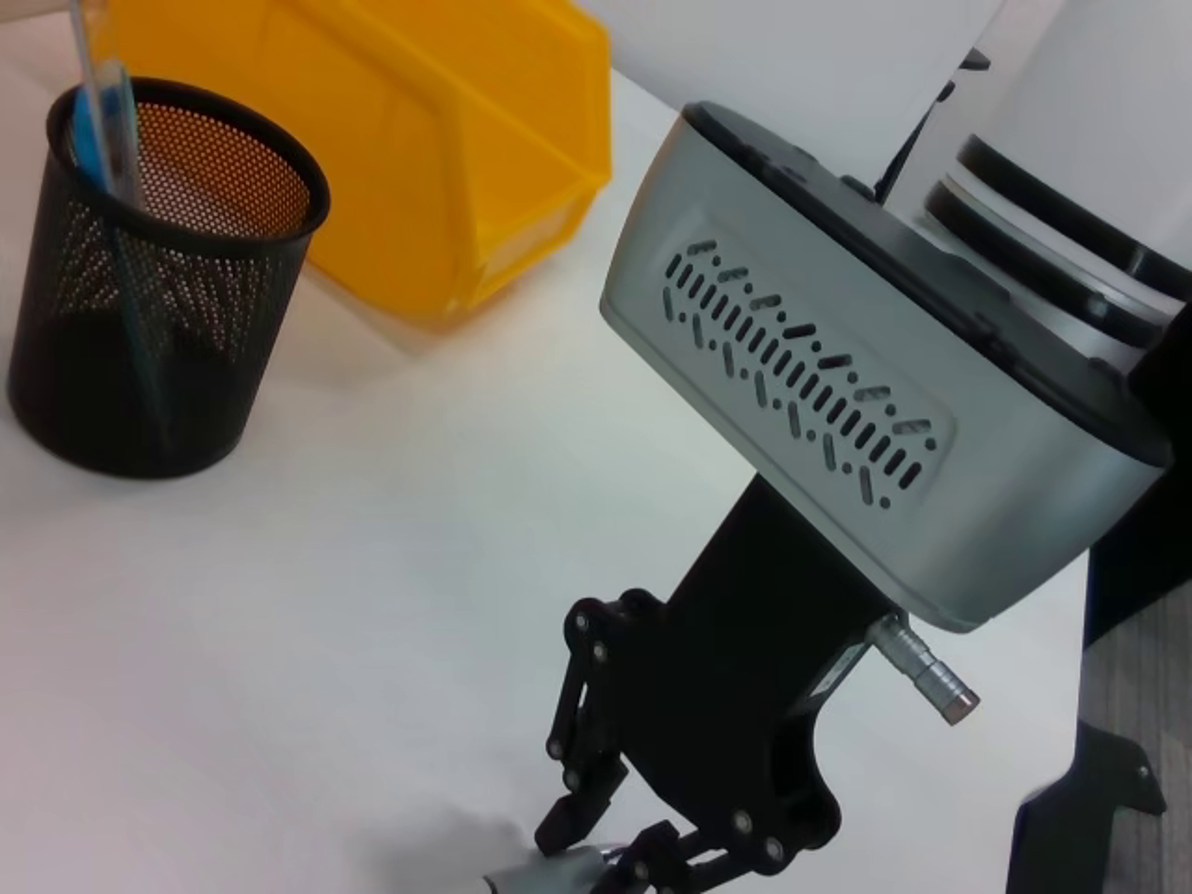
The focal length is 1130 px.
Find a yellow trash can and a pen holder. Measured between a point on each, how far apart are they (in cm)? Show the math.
Yellow trash can: at (453, 116), depth ≈ 42.8 cm
Pen holder: at (155, 302), depth ≈ 33.5 cm
Difference across the image ≈ 11.3 cm
Depth difference = 42.8 − 33.5 = 9.3 cm
Straight-line distance = √(difference across the image² + depth difference²) = √(11.3² + 9.3²) = 14.6 cm
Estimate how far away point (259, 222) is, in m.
0.392
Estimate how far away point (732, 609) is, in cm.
23.9
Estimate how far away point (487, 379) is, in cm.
50.6
